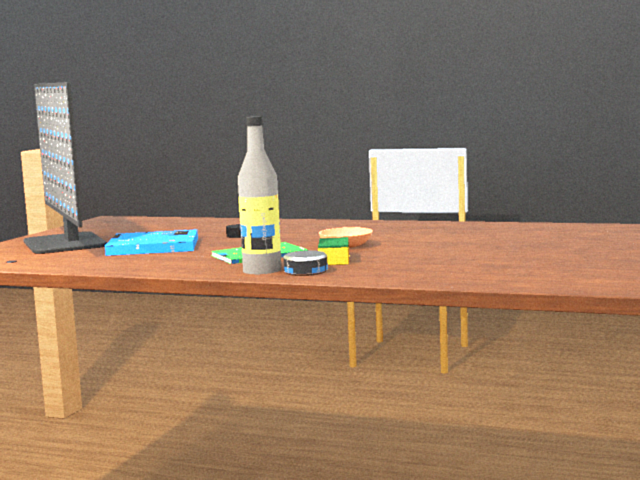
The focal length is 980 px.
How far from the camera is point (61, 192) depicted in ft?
7.511

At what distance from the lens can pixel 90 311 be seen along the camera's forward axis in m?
5.176

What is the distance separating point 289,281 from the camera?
1822mm

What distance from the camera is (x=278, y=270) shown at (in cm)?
191.8

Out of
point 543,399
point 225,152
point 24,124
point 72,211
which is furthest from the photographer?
point 24,124

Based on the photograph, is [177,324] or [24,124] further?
[24,124]

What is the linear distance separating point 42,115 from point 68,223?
0.306m

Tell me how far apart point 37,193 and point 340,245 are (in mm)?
1778

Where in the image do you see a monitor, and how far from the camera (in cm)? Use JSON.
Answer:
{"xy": [60, 171], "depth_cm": 227.0}

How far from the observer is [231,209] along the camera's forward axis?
17.272 feet

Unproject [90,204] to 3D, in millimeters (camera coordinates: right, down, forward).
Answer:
(-1300, -201, 5566)

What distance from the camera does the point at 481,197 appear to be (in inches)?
188.42

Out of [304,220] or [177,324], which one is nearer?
[304,220]

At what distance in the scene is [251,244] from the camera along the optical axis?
1894 mm

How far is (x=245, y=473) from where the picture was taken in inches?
117.06

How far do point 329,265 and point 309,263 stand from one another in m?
0.107

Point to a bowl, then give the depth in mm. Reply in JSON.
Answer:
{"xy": [355, 234], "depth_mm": 2211}

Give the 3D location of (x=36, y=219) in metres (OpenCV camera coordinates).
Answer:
(-0.987, -0.071, 3.418)

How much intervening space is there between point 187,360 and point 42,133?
189.6 centimetres
